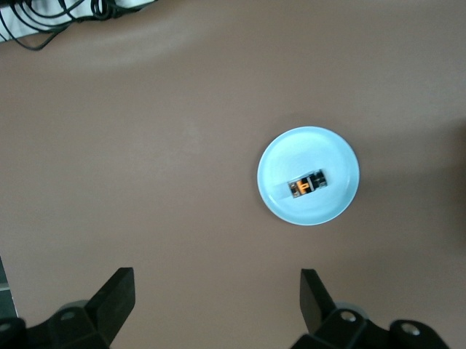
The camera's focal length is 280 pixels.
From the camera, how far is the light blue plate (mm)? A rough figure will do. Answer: 533 millimeters
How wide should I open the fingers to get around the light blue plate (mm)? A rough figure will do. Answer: 188 millimeters
